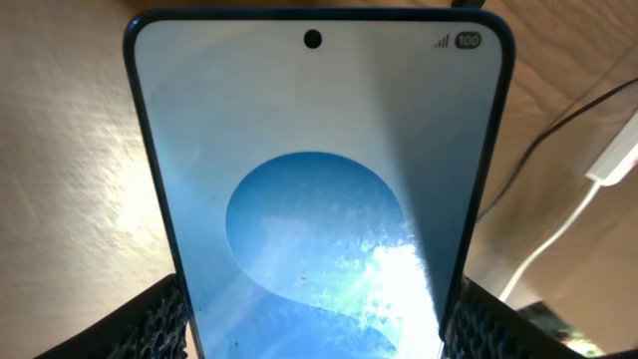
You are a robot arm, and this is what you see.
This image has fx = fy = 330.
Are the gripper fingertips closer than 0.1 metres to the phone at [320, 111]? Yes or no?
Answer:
Yes
